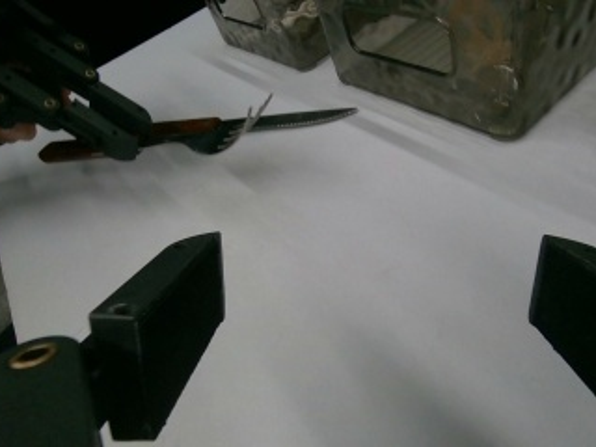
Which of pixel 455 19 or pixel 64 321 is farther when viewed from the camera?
pixel 64 321

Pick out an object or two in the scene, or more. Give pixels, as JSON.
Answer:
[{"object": "fork", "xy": [233, 136]}]

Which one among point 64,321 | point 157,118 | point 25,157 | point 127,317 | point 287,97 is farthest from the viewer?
point 25,157

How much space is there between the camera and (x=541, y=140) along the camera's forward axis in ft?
0.644

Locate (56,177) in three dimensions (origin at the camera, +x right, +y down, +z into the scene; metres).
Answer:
(-0.200, -0.038, 0.356)

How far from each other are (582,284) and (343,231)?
135 millimetres

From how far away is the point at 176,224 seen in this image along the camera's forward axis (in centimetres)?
25.8

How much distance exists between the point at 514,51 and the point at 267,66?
0.237 meters

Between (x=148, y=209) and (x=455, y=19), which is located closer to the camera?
(x=455, y=19)

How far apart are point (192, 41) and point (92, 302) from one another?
1.105ft

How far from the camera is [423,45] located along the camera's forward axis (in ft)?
0.686

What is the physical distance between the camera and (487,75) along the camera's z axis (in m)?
0.186

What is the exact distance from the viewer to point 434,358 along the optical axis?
5.83 inches

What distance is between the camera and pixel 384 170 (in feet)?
0.733

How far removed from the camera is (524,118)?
0.195m

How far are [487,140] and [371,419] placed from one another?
154 mm

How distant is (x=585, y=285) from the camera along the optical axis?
74 mm

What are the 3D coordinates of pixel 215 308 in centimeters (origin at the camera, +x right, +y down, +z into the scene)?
(-1.8, 1.9, 9.3)
